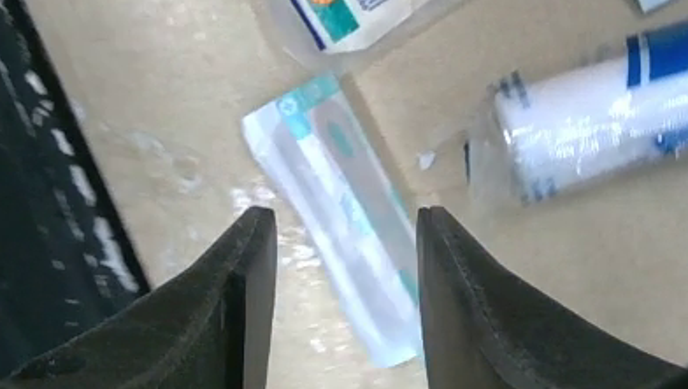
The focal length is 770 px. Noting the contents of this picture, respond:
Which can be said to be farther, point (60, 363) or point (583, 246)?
point (583, 246)

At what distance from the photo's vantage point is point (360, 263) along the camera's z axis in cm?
23.2

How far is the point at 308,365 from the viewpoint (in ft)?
0.796

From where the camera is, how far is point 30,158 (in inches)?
9.65

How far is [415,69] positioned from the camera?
224mm

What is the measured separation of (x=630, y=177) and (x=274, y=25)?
4.48 inches

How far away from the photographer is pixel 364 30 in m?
0.217

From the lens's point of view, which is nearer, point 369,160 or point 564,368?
point 564,368

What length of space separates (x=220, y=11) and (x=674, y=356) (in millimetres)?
170

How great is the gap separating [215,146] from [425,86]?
68mm

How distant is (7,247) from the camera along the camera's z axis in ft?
0.819

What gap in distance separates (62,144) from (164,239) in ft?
0.146

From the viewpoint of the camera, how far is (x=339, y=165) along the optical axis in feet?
0.740

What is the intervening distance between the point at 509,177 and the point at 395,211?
0.131ft

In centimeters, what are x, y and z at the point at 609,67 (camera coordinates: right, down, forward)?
(6.8, -3.3, 19.3)

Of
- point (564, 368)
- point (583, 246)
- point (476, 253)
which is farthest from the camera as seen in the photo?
point (583, 246)

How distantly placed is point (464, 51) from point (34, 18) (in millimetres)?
137

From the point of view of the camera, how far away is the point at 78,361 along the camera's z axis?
0.077m

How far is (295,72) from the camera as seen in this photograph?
23.1cm

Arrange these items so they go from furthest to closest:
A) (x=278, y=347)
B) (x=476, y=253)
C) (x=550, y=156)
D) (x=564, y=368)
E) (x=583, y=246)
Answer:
(x=278, y=347) > (x=583, y=246) > (x=550, y=156) > (x=476, y=253) > (x=564, y=368)

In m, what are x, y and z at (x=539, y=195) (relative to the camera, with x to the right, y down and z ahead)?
(0.052, 0.000, 0.203)

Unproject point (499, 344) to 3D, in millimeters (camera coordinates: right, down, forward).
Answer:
(17, 16, 82)

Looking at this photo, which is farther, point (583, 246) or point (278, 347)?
point (278, 347)
